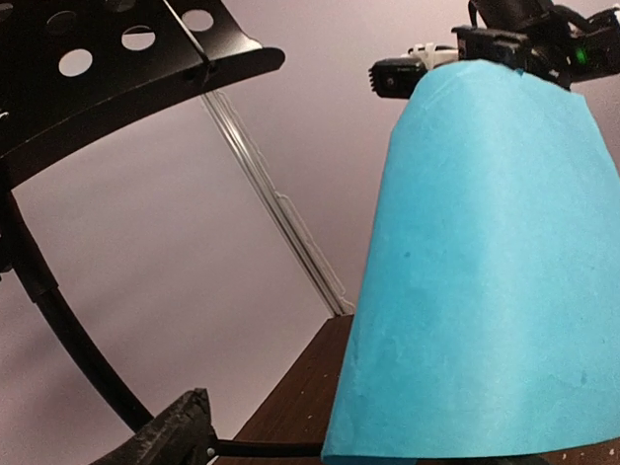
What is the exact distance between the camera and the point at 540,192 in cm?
10.0

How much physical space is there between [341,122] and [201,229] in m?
0.378

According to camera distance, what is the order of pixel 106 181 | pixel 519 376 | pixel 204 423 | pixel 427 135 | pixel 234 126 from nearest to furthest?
pixel 519 376, pixel 204 423, pixel 427 135, pixel 106 181, pixel 234 126

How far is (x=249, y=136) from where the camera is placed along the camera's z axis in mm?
827

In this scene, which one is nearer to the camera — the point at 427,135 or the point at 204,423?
the point at 204,423

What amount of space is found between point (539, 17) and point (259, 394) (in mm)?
777

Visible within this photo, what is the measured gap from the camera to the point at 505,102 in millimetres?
130

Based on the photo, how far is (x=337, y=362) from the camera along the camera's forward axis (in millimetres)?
654

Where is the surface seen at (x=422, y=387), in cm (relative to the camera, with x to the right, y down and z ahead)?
(2.8, 3.9, 7.3)

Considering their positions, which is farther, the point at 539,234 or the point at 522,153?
the point at 522,153

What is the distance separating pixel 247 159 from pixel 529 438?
84.5 cm

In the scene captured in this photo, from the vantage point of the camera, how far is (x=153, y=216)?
0.629m

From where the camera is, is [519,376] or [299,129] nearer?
[519,376]

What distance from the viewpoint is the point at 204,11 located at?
0.187 m

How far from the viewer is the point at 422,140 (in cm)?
13.3

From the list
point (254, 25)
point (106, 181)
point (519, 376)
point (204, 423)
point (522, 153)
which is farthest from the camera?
point (254, 25)

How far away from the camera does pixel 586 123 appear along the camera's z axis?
0.141 meters

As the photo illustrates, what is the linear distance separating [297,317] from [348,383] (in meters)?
0.739

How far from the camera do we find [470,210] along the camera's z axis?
9.9 cm

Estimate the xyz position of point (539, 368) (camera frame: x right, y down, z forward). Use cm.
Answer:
(5.9, 3.5, 6.6)

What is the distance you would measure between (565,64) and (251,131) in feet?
2.369

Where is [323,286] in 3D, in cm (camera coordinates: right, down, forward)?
(3.6, 14.7, 89.2)

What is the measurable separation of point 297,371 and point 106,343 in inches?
16.36
